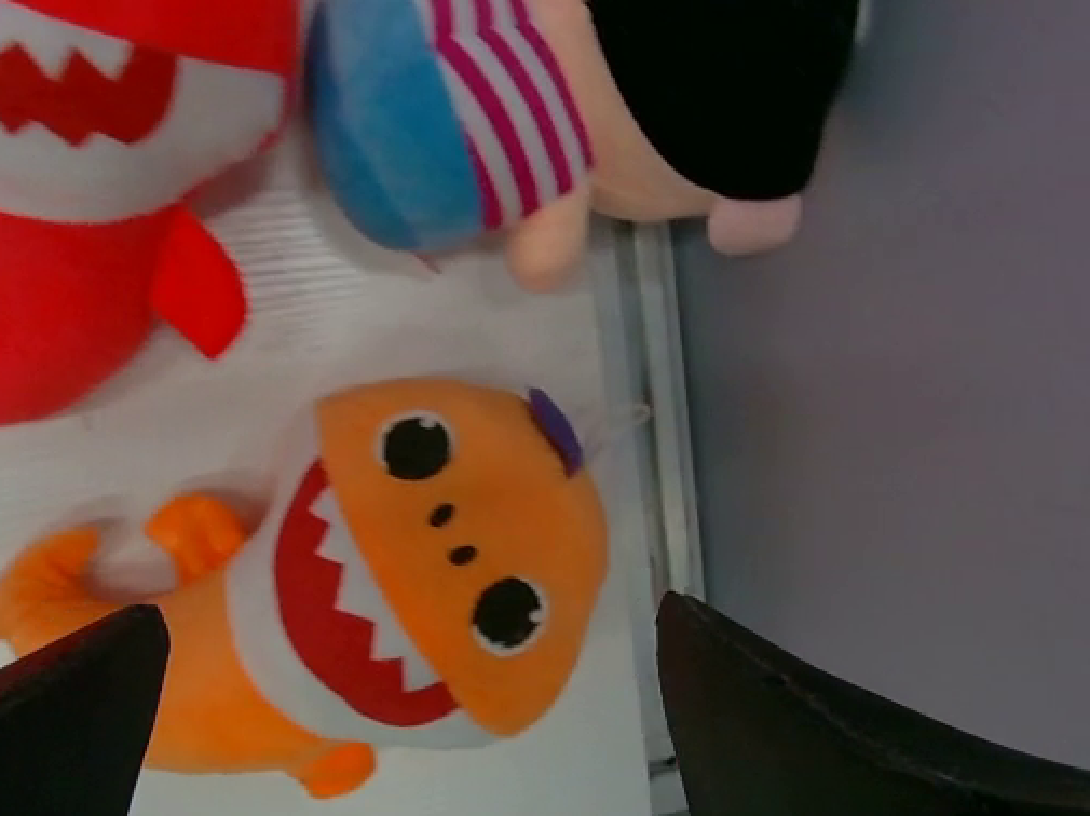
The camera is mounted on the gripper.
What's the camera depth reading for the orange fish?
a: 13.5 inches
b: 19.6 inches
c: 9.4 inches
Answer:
c
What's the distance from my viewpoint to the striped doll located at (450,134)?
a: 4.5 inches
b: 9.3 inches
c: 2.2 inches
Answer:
b
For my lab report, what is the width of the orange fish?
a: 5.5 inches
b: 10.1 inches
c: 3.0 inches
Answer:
a
